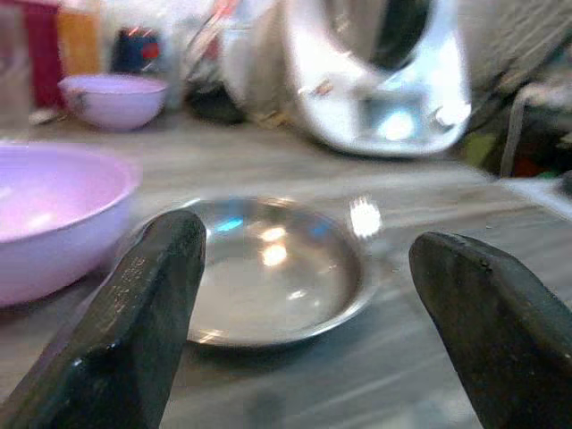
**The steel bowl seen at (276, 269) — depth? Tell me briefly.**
The z-distance from the camera to the steel bowl seen at (276, 269) is 25.4 cm.

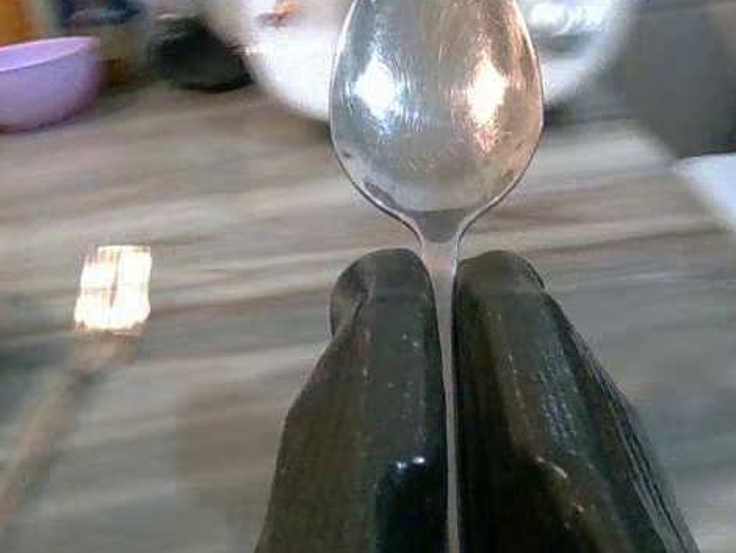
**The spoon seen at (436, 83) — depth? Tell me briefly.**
The z-distance from the camera to the spoon seen at (436, 83) is 11.4 cm.

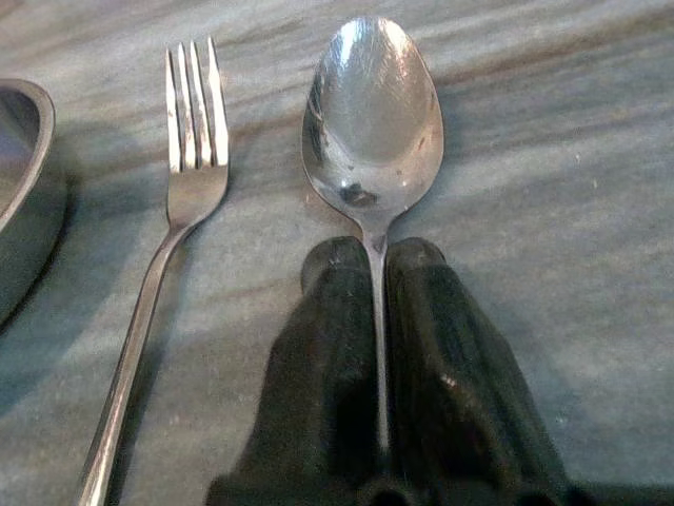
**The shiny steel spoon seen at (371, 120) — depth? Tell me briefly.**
The z-distance from the camera to the shiny steel spoon seen at (371, 120) is 11.6 cm.

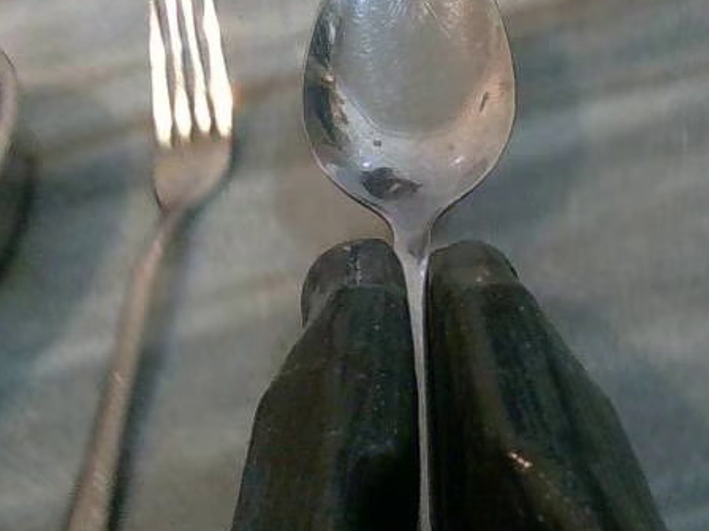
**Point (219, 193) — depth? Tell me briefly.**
The z-distance from the camera to point (219, 193) is 14.1 cm.

